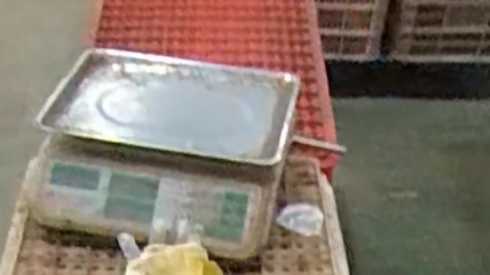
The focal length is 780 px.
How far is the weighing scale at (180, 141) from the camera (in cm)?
113.4
